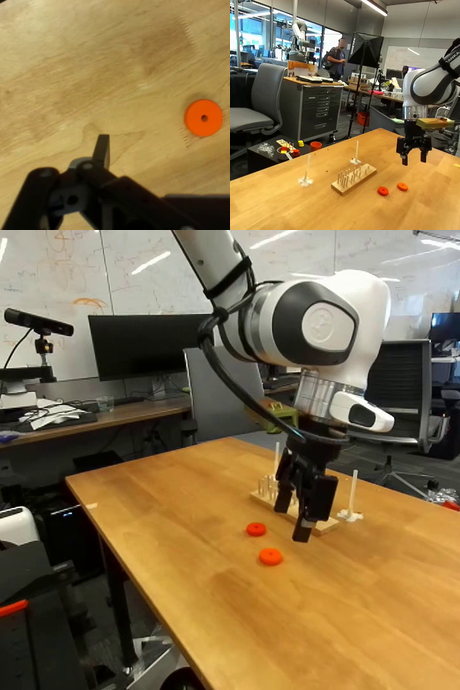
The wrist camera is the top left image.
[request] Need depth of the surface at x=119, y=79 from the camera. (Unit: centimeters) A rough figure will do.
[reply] 25 centimeters
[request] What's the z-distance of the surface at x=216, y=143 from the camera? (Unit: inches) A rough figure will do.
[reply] 9 inches
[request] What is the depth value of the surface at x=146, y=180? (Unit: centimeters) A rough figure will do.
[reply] 25 centimeters
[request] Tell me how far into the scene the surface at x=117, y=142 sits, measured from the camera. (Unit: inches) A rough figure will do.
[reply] 10 inches
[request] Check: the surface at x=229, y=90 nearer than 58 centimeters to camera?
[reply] yes
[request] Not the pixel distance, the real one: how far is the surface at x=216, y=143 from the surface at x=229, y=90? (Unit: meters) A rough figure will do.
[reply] 0.06 meters
